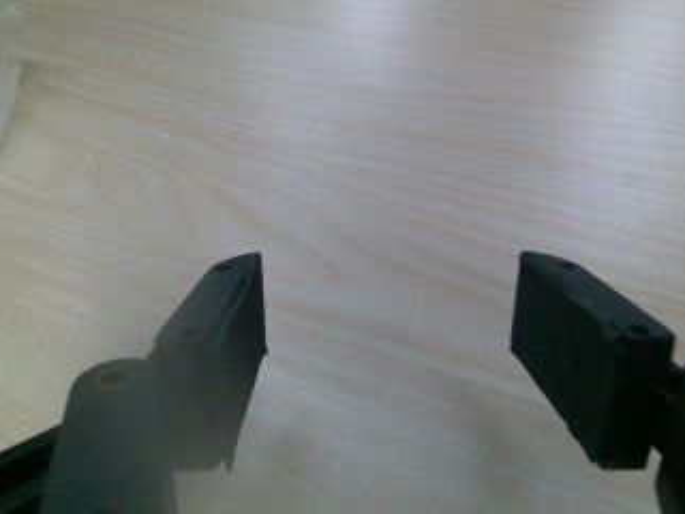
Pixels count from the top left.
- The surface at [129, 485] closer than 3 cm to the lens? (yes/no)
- no
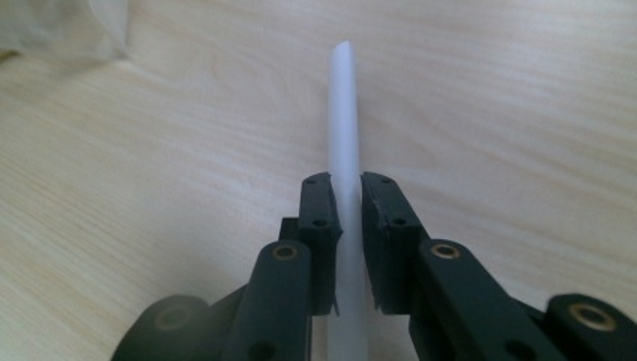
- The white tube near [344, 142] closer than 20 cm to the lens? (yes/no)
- yes
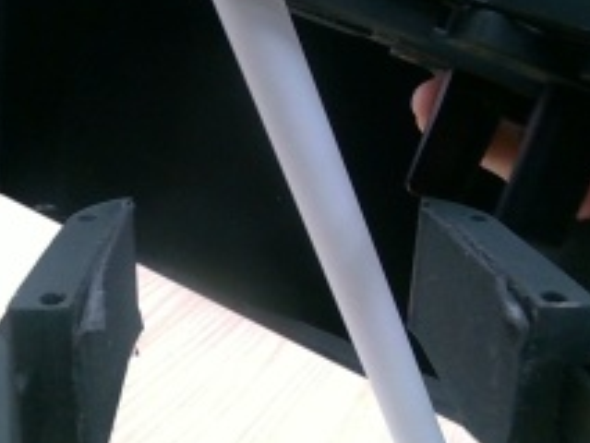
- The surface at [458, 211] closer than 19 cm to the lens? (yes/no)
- yes
